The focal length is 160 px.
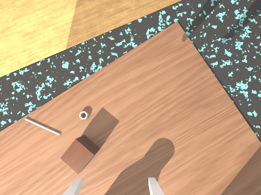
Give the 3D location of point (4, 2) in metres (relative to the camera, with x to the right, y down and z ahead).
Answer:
(-0.960, -0.729, 1.190)

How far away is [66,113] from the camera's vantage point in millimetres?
257

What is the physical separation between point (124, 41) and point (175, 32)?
0.276 ft

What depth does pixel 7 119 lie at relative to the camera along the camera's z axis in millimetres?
266

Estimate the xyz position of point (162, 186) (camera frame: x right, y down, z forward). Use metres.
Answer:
(0.049, 0.138, 0.239)

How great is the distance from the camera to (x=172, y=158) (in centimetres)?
24.1

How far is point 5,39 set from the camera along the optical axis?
45.99 inches

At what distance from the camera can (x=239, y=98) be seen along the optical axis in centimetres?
24.3

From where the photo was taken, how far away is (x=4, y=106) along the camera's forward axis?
26.8 cm

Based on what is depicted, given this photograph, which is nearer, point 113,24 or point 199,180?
point 199,180

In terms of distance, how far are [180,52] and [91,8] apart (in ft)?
3.69

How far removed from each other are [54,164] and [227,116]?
11.21 inches

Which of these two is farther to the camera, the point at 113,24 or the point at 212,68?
the point at 113,24

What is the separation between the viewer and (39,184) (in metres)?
0.25

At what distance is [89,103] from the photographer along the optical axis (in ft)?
0.84
